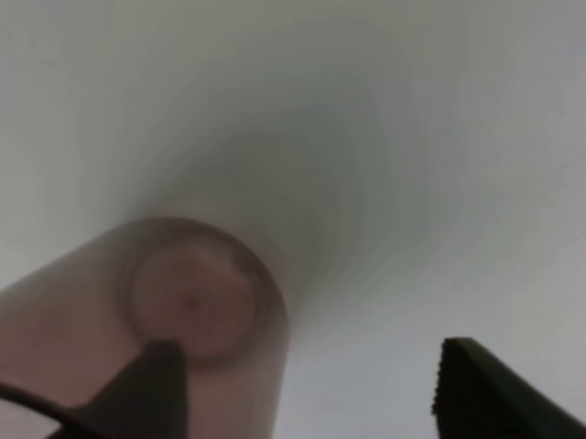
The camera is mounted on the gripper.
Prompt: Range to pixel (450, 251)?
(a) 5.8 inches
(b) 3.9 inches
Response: a

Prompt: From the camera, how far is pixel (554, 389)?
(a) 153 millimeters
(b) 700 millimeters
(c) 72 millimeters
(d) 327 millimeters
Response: a

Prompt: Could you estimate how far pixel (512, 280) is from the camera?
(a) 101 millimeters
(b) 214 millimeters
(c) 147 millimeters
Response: c

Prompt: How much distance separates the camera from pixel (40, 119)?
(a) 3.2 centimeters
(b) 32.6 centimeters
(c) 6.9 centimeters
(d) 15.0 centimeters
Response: d

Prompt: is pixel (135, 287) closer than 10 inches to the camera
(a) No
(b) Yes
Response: b

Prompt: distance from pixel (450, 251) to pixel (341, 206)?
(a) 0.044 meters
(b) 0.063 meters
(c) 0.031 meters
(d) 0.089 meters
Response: c

